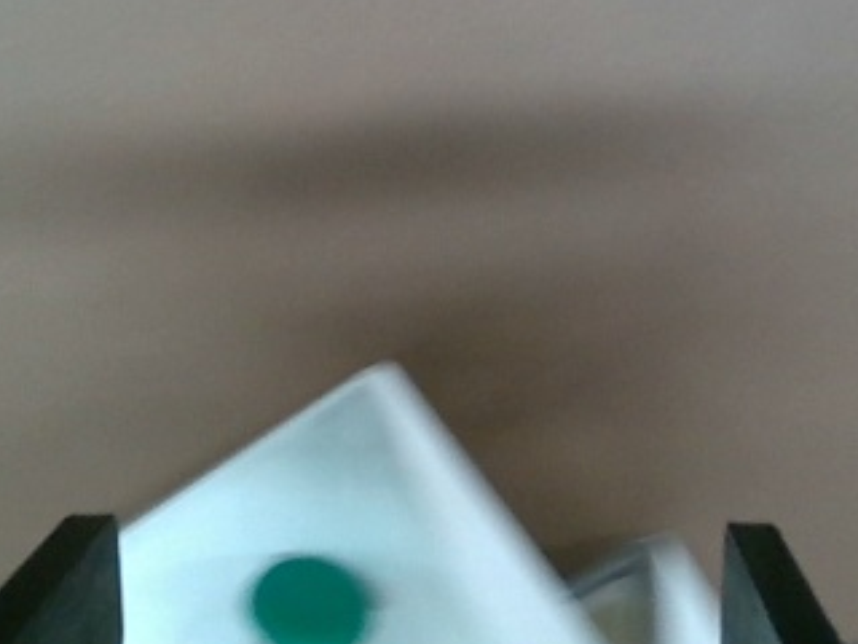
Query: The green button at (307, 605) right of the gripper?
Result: no
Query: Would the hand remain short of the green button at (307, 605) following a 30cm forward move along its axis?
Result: no
